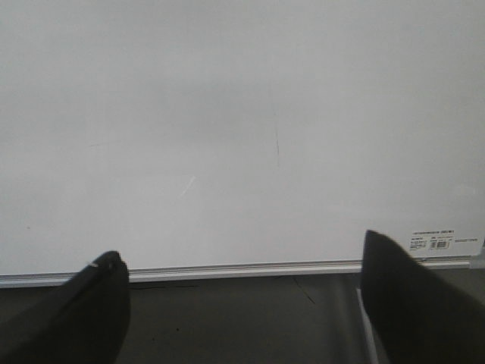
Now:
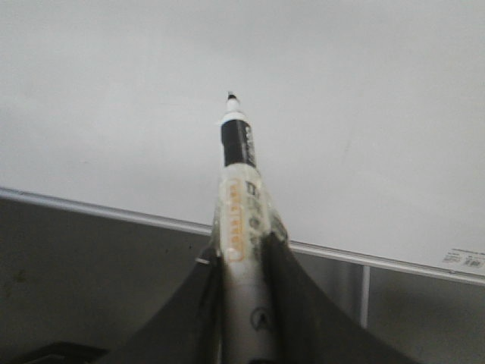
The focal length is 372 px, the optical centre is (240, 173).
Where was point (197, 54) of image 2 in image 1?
[116, 88]
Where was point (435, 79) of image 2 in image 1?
[334, 65]
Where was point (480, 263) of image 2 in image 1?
[445, 243]
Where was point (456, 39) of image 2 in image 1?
[339, 25]
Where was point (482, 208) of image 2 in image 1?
[423, 182]
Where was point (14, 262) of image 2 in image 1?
out of view
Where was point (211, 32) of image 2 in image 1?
[124, 63]
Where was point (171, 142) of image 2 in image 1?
[111, 183]
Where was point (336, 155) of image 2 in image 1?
[272, 159]
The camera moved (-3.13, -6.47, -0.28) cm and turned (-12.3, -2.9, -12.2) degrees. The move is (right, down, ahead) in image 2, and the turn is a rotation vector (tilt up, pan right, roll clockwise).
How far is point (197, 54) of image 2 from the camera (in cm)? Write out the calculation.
In image 1: (116, 88)
Lens distortion: small
Without the rotation = (116, 88) rotated by (12.3, 2.9, 12.2) degrees = (158, -24)
Parallax in y = -24 - 54 = -78 px
Pixels from centre = -24 - 173 = -197 px
Depth = (focal length · move down - pixels from centre · move ahead) / parallax = (372 · (-6.47) - (-197) · (-0.28)) / (-78) = (-2406.84 - 55.16) / (-78) = -2462 / (-78) = 31.6 cm
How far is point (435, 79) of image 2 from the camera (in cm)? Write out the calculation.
In image 1: (334, 65)
Lens distortion: small
Without the rotation = (334, 65) rotated by (12.3, 2.9, 12.2) degrees = (395, -3)
Parallax in y = -3 - 79 = -82 px
Pixels from centre = -3 - 173 = -176 px
Depth = (focal length · move down - pixels from centre · move ahead) / parallax = (372 · (-6.47) - (-176) · (-0.28)) / (-82) = (-2406.84 - 49.28) / (-82) = -2456.12 / (-82) = 30.0 cm
